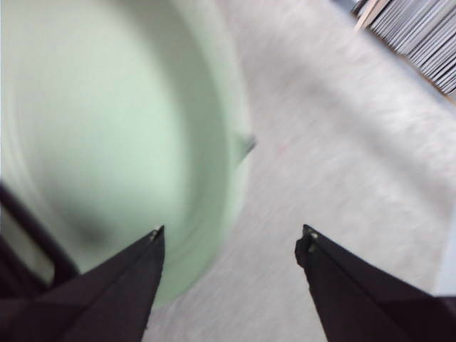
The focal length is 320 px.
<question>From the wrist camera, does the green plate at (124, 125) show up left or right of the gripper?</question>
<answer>left</answer>
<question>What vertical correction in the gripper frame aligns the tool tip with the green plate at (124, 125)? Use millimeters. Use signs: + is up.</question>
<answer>29</answer>
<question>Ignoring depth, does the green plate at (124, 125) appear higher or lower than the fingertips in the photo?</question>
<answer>higher</answer>
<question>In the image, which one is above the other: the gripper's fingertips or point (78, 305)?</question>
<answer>the gripper's fingertips</answer>
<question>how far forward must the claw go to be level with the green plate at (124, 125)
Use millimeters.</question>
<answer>79</answer>
